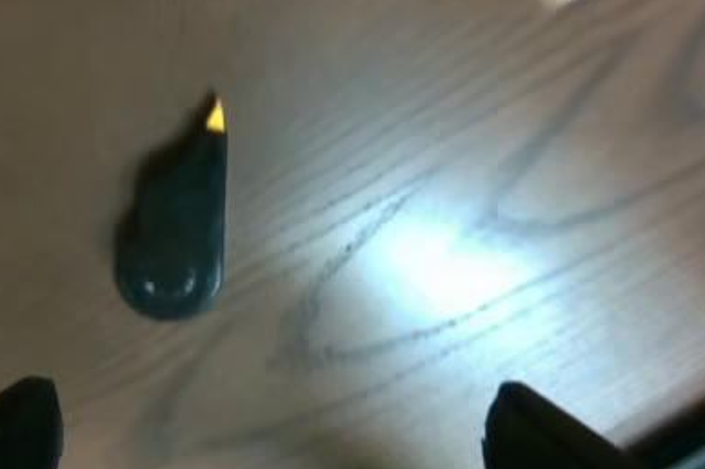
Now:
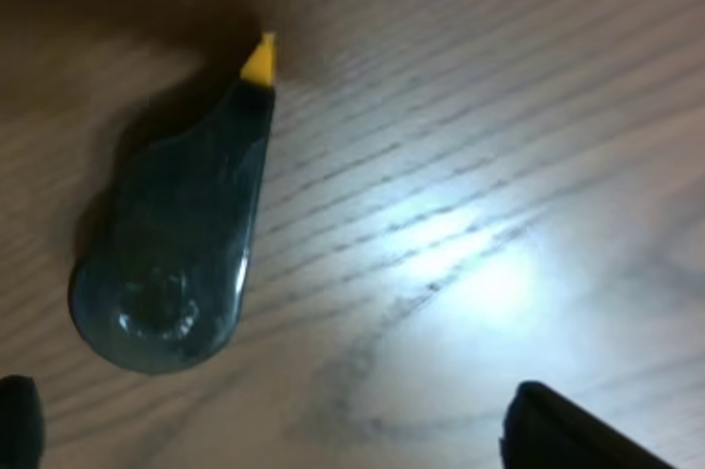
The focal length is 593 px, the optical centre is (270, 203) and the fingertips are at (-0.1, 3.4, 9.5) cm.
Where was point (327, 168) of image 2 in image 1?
[268, 177]
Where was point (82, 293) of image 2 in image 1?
[123, 275]
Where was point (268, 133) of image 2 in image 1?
[226, 161]
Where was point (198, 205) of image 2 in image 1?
[189, 211]
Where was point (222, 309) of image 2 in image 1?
[211, 277]
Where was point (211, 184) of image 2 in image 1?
[195, 197]
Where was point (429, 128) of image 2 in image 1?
[329, 144]
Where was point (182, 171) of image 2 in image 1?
[177, 190]
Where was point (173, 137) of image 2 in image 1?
[168, 168]
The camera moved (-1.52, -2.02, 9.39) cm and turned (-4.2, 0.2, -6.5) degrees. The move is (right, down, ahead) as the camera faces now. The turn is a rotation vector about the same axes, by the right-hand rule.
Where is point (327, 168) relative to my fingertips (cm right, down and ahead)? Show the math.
Same point in image 1: (268, 177)
Lens distortion: small
Without the rotation = (268, 177) rotated by (4.2, -0.2, 6.5) degrees = (271, 133)
Parallax in x = 271 − 327 = -56 px
Pixels from centre = 271 − 270 = 1 px
Depth = (focal length × move right − pixels from centre × move ahead) ÷ parallax = (593 × (-1.52) − 1 × 9.39) ÷ (-56) = (-901.36 − 9.39) ÷ (-56) = -910.75 ÷ (-56) = 16.3 cm
Right of the camera = (x − centre x) × depth ÷ focal length = (327 − 270) × 16.3 ÷ 593 = 1.6 cm
Down from the camera = (y − centre y) × depth ÷ focal length = (168 − 203) × 16.3 ÷ 593 = -1.0 cm
From the fingertips = (right, down, depth) − fingertips = (1.6, -1.0, 16.3) − (-0.1, 3.4, 9.5) = (1.7, -4.4, 6.8) cm
If I closed now, would that point be between the fingertips? no
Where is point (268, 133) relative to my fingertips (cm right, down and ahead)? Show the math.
Same point in image 1: (226, 161)
Lens distortion: small
Without the rotation = (226, 161) rotated by (4.2, -0.2, 6.5) degrees = (231, 112)
Parallax in x = 231 − 268 = -37 px
Pixels from centre = 231 − 270 = -39 px
Depth = (focal length × move right − pixels from centre × move ahead) ÷ parallax = (593 × (-1.52) − (-39) × 9.39) ÷ (-37) = (-901.36 − (-366.21)) ÷ (-37) = -535.15 ÷ (-37) = 14.5 cm
Right of the camera = (x − centre x) × depth ÷ focal length = (268 − 270) × 14.5 ÷ 593 = 0.0 cm
Down from the camera = (y − centre y) × depth ÷ focal length = (133 − 203) × 14.5 ÷ 593 = -1.7 cm
From the fingertips = (right, down, depth) − fingertips = (0.0, -1.7, 14.5) − (-0.1, 3.4, 9.5) = (0.1, -5.1, 5.0) cm
If I closed now, would that point be between the fingertips? no
